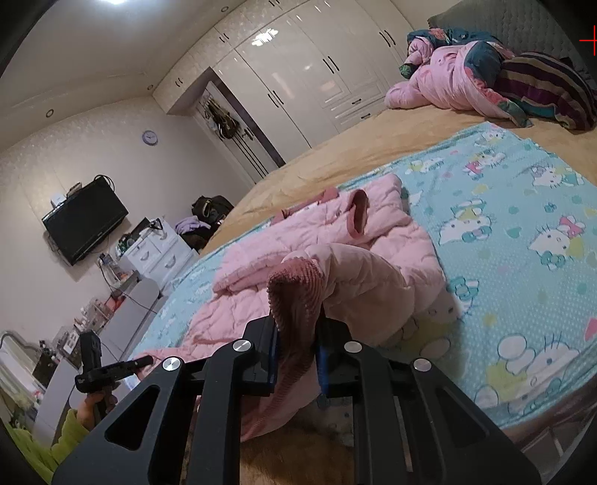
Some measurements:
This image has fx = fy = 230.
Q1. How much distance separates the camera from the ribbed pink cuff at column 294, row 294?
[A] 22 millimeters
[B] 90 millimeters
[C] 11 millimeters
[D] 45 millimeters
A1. [B] 90 millimeters

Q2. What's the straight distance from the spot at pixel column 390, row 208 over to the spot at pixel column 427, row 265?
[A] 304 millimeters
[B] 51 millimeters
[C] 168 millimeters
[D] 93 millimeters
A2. [C] 168 millimeters

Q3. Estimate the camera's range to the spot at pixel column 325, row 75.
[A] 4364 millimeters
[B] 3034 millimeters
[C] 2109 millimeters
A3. [C] 2109 millimeters

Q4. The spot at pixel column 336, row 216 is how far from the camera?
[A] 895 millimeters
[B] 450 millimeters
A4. [B] 450 millimeters

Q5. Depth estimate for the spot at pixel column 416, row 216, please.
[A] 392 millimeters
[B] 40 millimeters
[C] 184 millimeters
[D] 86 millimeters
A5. [A] 392 millimeters

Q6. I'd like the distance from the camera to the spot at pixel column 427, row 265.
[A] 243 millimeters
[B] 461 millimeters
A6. [A] 243 millimeters

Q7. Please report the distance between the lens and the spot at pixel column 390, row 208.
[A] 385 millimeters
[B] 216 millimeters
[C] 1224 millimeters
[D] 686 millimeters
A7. [A] 385 millimeters

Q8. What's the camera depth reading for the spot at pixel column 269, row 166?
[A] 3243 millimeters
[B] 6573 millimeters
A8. [A] 3243 millimeters

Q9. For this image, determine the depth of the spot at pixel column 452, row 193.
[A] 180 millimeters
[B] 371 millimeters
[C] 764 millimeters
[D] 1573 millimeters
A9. [B] 371 millimeters

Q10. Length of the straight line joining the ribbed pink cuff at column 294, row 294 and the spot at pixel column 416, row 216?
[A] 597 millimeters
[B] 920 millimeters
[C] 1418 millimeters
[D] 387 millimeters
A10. [D] 387 millimeters

